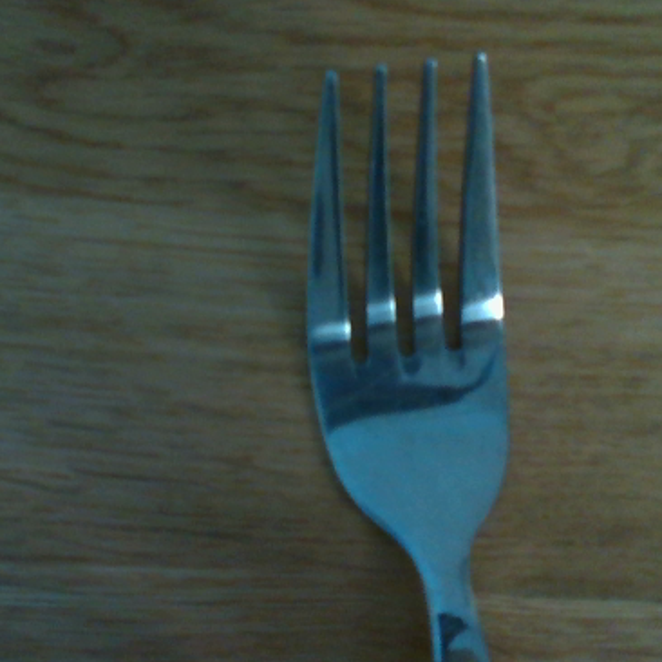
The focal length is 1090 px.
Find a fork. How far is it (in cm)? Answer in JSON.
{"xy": [415, 427], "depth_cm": 15.3}
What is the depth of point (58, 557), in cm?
15.3
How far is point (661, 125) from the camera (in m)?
0.163
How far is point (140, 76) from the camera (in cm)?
16.1
